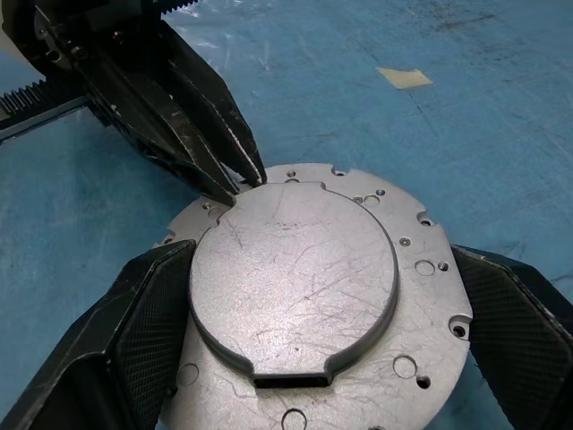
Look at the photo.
### Compare the lid at (295, 291) with the surface at (93, 232): which one is closer to the camera?
[1] the lid at (295, 291)
[2] the surface at (93, 232)
1

### How much distance lies between the lid at (295, 291) and the surface at (93, 232), point to point?
[1] 247 millimeters
[2] 173 millimeters
[3] 121 millimeters
[4] 353 millimeters
3

### The surface at (433, 298) and the surface at (209, 141): which of them is farther from the lens?
[1] the surface at (209, 141)
[2] the surface at (433, 298)
1

### Let me check the distance from the surface at (248, 228) to the surface at (183, 288).
23 millimeters.

### Give me the depth of the surface at (22, 335).
[1] 67 millimeters
[2] 135 millimeters
2

### Between the surface at (433, 298) and the surface at (379, 208), how far is it?
[1] 30 millimeters
[2] 6 millimeters
[3] 17 millimeters
[4] 10 millimeters
1

### Where along the depth axis is the surface at (248, 228), counting from the camera?
[1] 182 millimeters
[2] 337 millimeters
[3] 98 millimeters
[4] 625 millimeters
3

